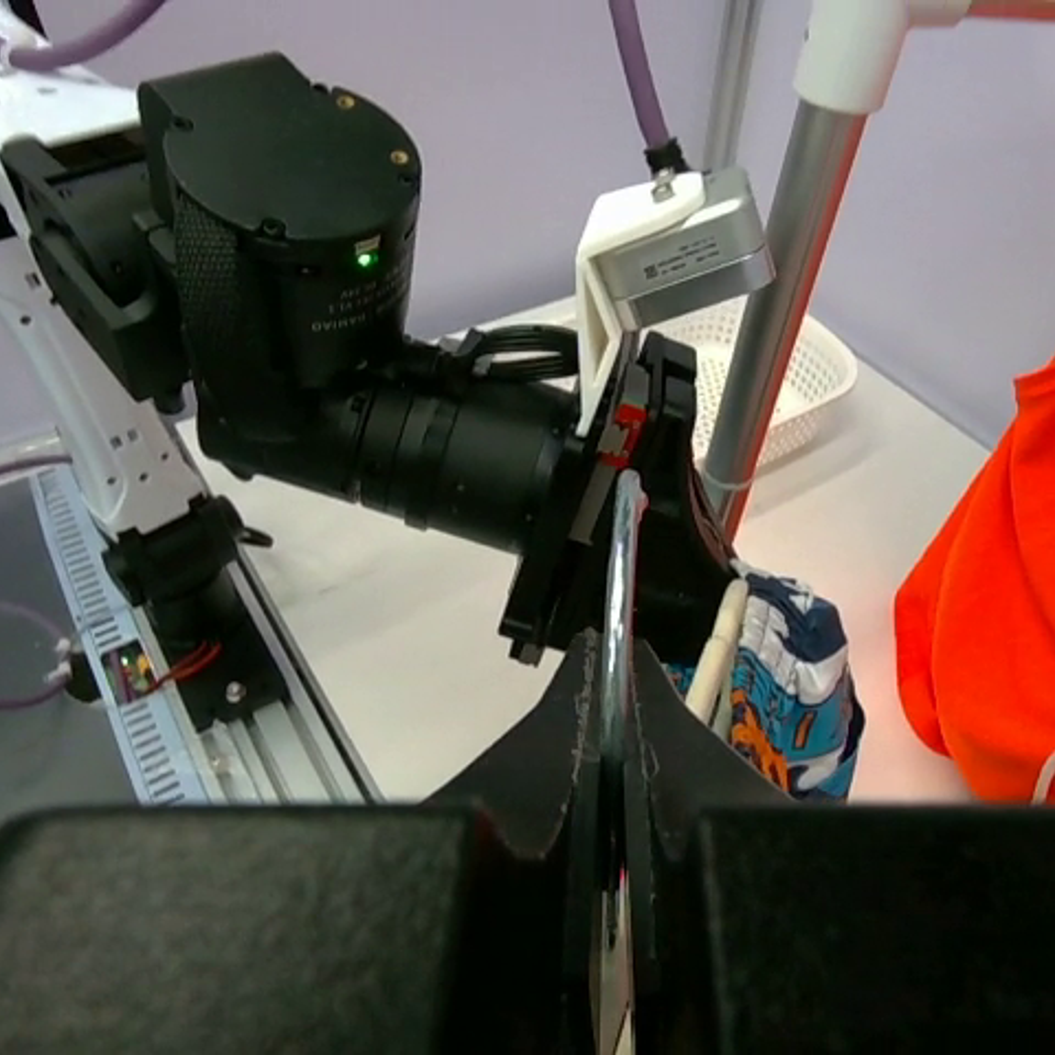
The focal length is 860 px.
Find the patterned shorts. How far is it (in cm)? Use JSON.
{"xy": [790, 671], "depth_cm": 28.4}
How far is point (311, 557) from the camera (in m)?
0.752
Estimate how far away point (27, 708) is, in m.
0.631
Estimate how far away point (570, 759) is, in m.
0.089
